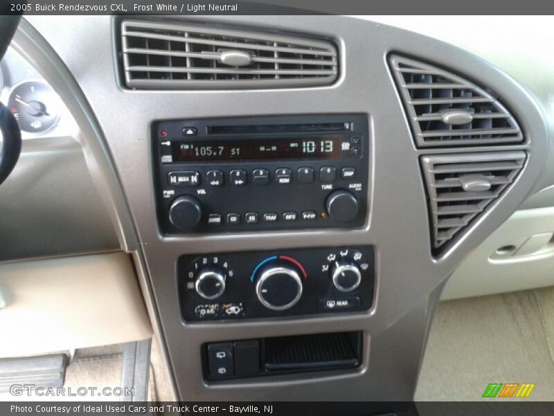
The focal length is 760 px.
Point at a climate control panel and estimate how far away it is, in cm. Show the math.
Location: (275, 283)
Endpoints: (179, 289), (374, 276)
Size in pixels = sqrt((374 - 179)^2 + (289 - 276)^2) = 195 px
Real size ≈ 18.7 cm
Distance = focal length * real size / size in pixels = 760 * 18.7 / 195 = 72.9 cm
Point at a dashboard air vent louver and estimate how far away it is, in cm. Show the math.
Location: (221, 57)
Endpoints: (123, 53), (337, 66)
Size in pixels = sqrt((337 - 123)^2 + (66 - 53)^2) = 214 px
Real size ≈ 18.1 cm
Distance = focal length * real size / size in pixels = 760 * 18.1 / 214 = 64.3 cm
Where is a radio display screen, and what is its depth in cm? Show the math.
Location: (257, 149)
Endpoints: (172, 152), (348, 146)
Size in pixels = sqrt((348 - 172)^2 + (152 - 146)^2) = 176 px
Real size ≈ 15.5 cm
Distance = focal length * real size / size in pixels = 760 * 15.5 / 176 = 66.9 cm
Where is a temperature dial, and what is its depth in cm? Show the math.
Location: (278, 282)
Endpoints: (275, 310), (281, 256)
Size in pixels = sqrt((281 - 275)^2 + (310 - 256)^2) = 54 px
Real size ≈ 5.1 cm
Distance = focal length * real size / size in pixels = 760 * 5.1 / 54 = 71.8 cm
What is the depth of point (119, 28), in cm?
62.6
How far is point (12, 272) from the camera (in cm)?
72.9
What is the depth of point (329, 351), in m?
0.826
